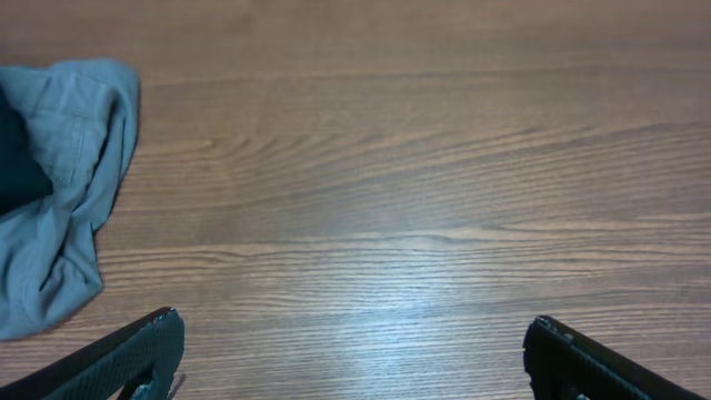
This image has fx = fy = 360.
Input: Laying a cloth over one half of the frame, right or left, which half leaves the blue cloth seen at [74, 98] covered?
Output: left
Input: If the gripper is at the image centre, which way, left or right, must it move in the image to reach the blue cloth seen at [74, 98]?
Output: left
